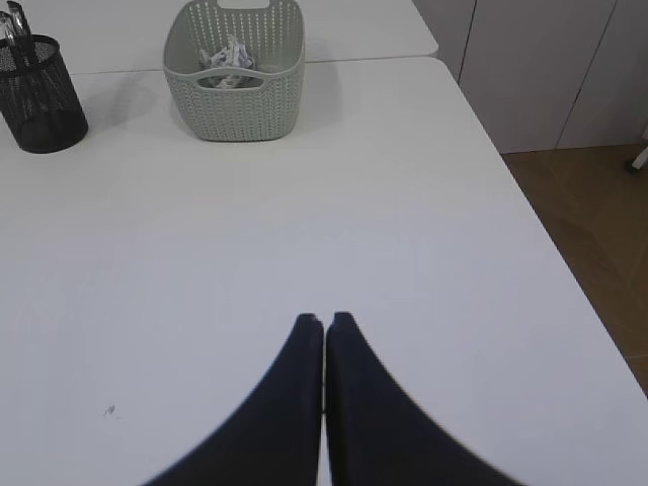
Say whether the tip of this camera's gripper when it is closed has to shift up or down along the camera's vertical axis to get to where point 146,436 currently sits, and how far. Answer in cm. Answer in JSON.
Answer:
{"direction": "down", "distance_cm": 12.0}

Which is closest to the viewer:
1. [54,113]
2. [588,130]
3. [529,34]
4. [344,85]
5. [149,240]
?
[149,240]

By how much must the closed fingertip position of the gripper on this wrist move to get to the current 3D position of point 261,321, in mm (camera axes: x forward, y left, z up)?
(286, 52, -54)

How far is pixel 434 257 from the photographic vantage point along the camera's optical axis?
1.490 ft

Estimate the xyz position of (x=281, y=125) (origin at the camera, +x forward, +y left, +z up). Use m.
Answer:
(0.572, 0.051, 0.114)

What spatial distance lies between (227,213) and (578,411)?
34.3cm

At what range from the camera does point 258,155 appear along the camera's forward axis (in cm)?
56.3

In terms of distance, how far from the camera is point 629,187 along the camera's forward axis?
1.553 m

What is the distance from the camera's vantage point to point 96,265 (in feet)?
1.469

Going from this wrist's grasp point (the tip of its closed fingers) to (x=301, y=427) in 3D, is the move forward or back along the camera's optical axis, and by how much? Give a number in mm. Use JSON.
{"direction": "back", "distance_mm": 49}

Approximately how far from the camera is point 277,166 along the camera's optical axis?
0.549 metres

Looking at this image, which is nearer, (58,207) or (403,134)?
(58,207)

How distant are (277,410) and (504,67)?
4.961 feet

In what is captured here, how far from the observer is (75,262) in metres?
0.450

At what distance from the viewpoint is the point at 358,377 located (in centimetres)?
8.7

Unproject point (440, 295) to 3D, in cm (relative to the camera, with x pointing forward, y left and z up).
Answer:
(42.5, -9.8, -6.1)

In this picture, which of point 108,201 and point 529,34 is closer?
point 108,201

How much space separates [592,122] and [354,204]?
1.418 m

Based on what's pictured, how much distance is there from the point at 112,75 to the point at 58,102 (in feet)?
0.525

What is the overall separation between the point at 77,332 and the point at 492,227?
0.378m

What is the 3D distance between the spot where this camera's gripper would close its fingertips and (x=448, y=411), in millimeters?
272

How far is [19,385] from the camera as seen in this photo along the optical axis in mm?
369

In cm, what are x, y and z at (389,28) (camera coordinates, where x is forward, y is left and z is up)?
(79.4, -10.0, 31.0)

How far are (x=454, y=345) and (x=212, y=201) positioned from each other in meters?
0.273

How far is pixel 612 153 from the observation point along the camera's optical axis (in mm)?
1666

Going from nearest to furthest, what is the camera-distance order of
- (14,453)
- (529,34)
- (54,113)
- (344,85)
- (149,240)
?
1. (14,453)
2. (149,240)
3. (54,113)
4. (344,85)
5. (529,34)

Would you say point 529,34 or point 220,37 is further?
point 529,34
